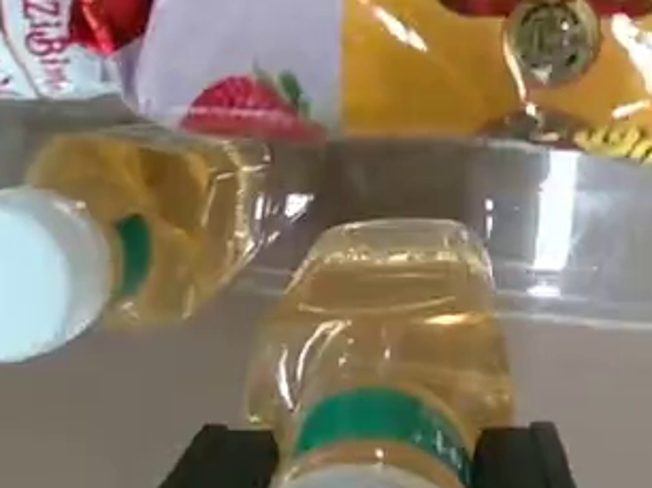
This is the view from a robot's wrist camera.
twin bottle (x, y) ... (86, 258)
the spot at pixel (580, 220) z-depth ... 332 millimeters
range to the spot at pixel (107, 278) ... 218 millimeters
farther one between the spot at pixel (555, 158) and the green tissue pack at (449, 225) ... no green tissue pack in this image
